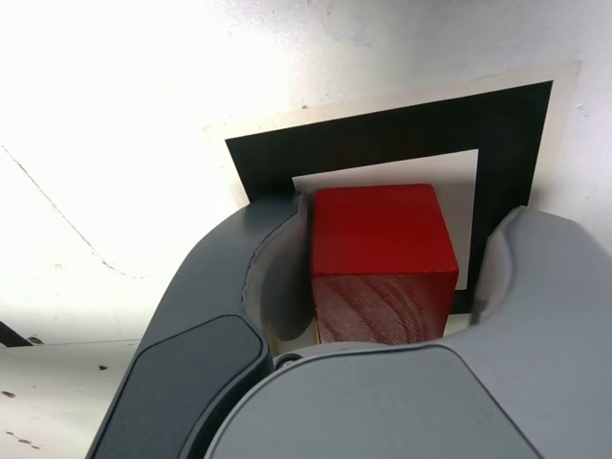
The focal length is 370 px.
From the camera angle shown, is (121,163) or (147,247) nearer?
(121,163)

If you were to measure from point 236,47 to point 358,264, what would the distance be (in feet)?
0.227

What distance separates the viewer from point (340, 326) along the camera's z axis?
11.6 centimetres

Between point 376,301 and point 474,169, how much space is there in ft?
0.183

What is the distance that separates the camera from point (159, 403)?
6.2 cm

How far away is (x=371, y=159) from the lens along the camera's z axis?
123 mm

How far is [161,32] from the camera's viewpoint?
101mm

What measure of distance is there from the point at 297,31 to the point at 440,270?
0.074 meters

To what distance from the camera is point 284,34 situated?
100mm

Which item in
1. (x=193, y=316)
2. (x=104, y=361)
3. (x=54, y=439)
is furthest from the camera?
(x=54, y=439)

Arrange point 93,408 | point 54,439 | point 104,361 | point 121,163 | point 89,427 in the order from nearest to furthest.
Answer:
1. point 121,163
2. point 104,361
3. point 93,408
4. point 89,427
5. point 54,439

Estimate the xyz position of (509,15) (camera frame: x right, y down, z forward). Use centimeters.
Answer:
(5.1, -5.4, 9.2)

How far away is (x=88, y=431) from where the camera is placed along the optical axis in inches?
12.88

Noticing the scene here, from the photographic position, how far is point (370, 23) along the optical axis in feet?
0.314

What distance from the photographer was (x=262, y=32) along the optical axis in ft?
0.326

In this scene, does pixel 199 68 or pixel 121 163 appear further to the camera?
pixel 121 163

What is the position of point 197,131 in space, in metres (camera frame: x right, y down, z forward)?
(-0.034, -0.032, 0.121)

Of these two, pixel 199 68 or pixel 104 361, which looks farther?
pixel 104 361

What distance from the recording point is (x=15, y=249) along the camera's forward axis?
0.167 m

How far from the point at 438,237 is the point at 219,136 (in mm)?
75

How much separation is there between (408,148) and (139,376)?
9.8 cm

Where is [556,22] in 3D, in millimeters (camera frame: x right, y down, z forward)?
(63, -52, 93)

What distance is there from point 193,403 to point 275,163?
84 millimetres
